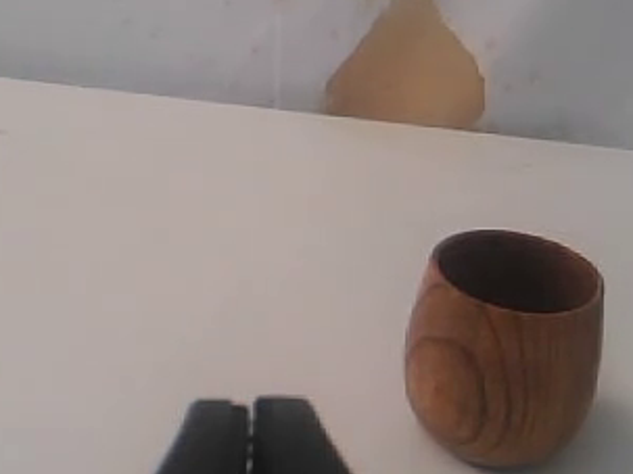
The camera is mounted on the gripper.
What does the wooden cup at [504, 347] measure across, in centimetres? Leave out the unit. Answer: 6.0
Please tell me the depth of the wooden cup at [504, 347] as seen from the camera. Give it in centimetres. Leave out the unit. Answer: 30.7
